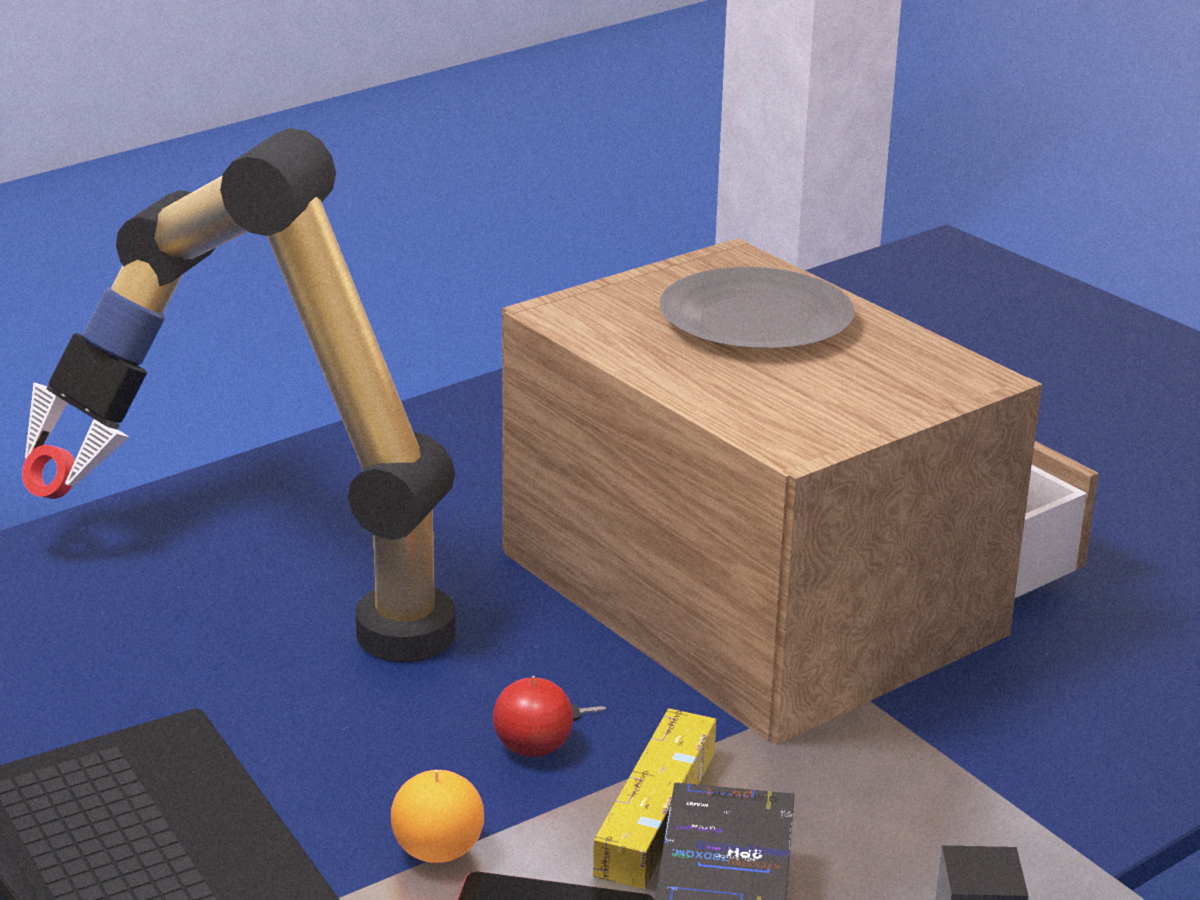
measured distance the box at column 650, row 797 to the plate at column 756, row 307:
0.53 m
the spot at column 583, row 369 → the spot at column 284, row 27 length:
3.46 m
distance from camera to the plate at column 756, row 307:
2.11 m
d(the spot at column 1057, row 438, the spot at column 174, row 271):
1.01 m
less depth (the spot at column 583, row 369 vs the spot at column 284, row 27):
the spot at column 583, row 369
the box at column 650, row 797 z-depth:
1.81 m
the spot at column 1052, row 533 depth estimate:
2.14 m
